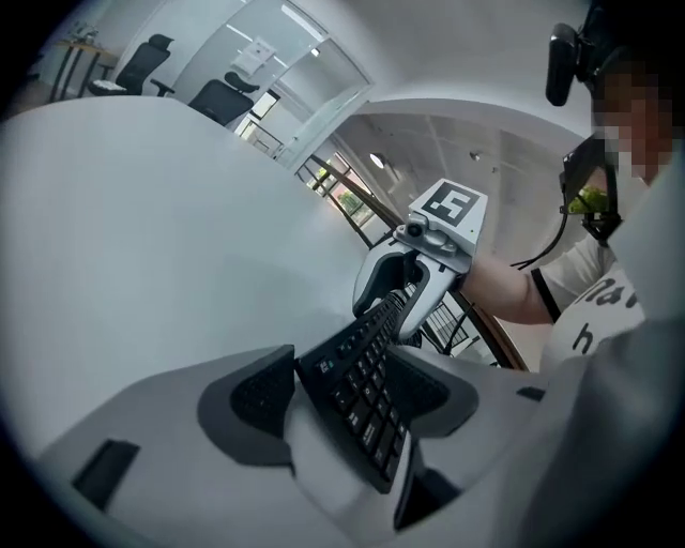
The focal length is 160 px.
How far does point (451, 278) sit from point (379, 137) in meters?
5.94

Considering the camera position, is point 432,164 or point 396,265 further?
point 432,164

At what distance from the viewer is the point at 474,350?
4400 mm

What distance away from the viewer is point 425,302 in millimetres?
153

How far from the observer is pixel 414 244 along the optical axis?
0.608ft

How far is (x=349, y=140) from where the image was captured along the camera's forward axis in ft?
13.84

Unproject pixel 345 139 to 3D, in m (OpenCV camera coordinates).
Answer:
(0.107, -3.989, 4.173)

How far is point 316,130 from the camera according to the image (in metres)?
1.84

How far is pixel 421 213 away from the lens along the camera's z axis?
0.578ft

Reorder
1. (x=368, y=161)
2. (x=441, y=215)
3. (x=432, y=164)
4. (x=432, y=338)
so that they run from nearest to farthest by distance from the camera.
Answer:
1. (x=441, y=215)
2. (x=432, y=338)
3. (x=432, y=164)
4. (x=368, y=161)

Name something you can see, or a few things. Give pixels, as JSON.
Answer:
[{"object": "keyboard", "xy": [364, 391]}]

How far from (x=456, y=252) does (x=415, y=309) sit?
85 mm

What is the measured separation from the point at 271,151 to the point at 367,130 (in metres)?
2.95

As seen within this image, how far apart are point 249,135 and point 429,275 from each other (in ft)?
17.43

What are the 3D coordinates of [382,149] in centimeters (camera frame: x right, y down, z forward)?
(134.7, -397.9, 453.5)

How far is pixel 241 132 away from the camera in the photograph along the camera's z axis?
264.7 cm

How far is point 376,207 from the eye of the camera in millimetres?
994

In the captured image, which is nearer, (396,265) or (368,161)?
(396,265)
